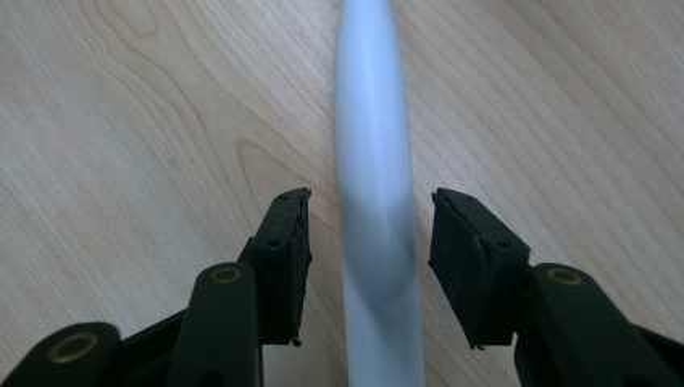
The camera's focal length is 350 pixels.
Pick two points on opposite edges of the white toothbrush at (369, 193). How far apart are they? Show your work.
Real span ≈ 1.9 cm
Opposite edges: (340, 195), (411, 191)
Apparent span = √((411 − 340)² + (195 − 191)²) = 71 px
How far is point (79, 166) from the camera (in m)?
0.133
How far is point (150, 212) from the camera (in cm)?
13.2
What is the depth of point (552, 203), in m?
0.128
